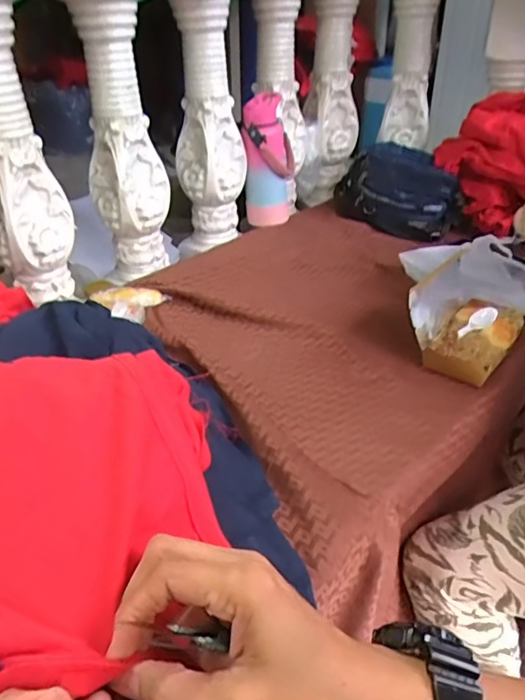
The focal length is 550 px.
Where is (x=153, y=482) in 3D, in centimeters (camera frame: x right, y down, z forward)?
(-6.6, 8.0, 33.0)

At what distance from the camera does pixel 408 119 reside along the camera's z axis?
128.7 cm

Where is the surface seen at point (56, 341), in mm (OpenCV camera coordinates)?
(-162, -7, 429)

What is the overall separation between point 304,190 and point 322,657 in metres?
1.255

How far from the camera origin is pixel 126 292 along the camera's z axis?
3.121ft

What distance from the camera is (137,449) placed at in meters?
0.335

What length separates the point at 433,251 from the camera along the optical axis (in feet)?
3.295

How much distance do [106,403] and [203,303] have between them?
61.7 centimetres

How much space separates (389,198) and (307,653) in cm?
107.4

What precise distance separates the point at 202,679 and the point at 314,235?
3.275 feet

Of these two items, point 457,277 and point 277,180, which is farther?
point 277,180

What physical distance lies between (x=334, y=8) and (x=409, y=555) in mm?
1125

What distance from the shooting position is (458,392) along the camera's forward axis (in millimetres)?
791

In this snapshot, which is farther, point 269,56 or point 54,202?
point 269,56

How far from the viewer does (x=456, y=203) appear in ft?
3.747

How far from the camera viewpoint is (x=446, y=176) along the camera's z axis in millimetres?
1126

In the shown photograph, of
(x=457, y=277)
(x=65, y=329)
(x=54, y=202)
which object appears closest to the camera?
(x=65, y=329)

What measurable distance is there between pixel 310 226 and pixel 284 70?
1.087 feet

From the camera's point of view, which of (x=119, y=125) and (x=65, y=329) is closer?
(x=65, y=329)

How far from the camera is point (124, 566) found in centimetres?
28.7

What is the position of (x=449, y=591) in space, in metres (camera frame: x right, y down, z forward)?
(0.262, 0.339, 0.766)

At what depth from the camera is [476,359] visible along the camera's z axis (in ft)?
2.661

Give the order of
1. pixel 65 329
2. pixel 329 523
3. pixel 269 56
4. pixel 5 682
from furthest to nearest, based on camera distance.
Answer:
pixel 269 56 > pixel 329 523 > pixel 65 329 > pixel 5 682
